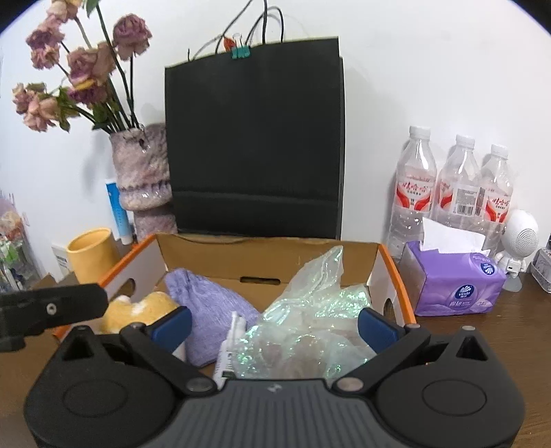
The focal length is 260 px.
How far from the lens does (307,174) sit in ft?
0.98

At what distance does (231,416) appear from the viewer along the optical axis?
0.04m

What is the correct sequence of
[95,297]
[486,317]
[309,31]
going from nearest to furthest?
1. [95,297]
2. [486,317]
3. [309,31]

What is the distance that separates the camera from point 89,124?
1.675ft

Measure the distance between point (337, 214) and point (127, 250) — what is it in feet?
1.40

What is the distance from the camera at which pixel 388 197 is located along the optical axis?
39.8 cm

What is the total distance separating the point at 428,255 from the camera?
11.28 inches

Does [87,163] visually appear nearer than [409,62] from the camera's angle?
No

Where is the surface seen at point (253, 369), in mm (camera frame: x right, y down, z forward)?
(-16, 87, 171)

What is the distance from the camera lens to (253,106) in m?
0.28

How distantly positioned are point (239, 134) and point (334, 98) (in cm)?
12.7

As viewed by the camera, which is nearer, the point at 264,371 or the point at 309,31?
the point at 264,371

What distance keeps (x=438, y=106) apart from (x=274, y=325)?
0.39 metres

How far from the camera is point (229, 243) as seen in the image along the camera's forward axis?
0.35 meters

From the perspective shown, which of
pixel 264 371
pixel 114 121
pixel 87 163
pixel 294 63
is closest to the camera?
pixel 264 371

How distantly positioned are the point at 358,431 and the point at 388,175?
0.41m

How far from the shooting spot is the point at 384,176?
0.38 m

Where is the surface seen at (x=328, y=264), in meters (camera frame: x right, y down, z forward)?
(0.046, 0.013, 0.225)

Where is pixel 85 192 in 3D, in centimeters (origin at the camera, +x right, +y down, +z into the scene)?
(-60.4, -18.1, 63.3)

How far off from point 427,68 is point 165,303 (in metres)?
0.48

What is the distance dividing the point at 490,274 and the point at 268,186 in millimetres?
317

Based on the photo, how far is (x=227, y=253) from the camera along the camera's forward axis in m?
0.36

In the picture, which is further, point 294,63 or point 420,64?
point 420,64
